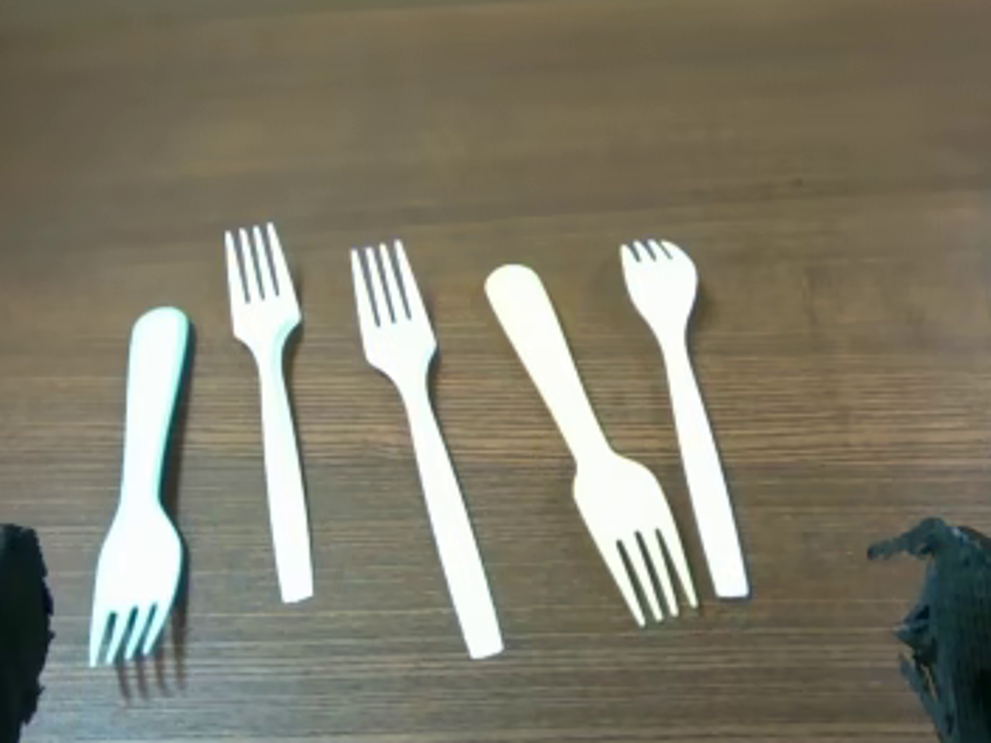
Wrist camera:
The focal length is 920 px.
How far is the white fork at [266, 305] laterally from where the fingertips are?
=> Something like 9 centimetres left.
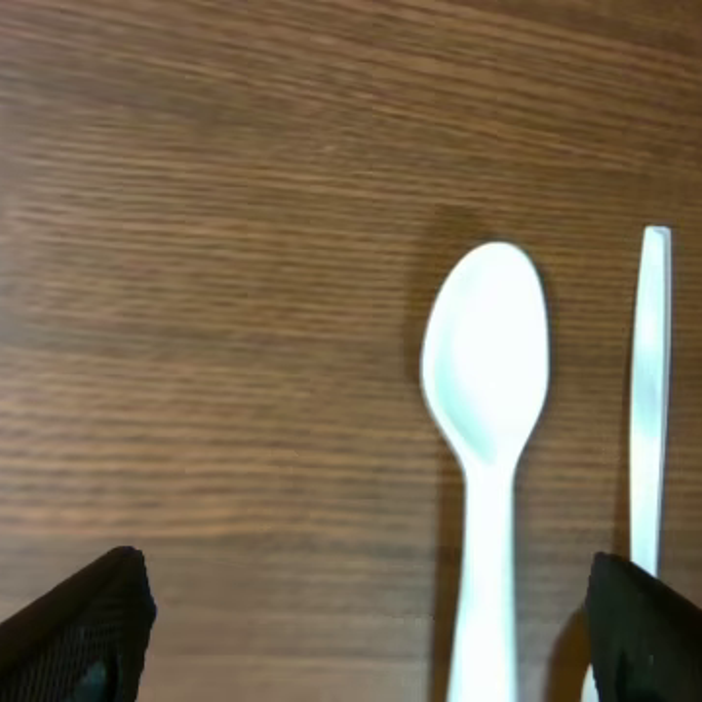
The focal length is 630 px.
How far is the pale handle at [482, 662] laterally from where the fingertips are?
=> Something like 3 centimetres right.
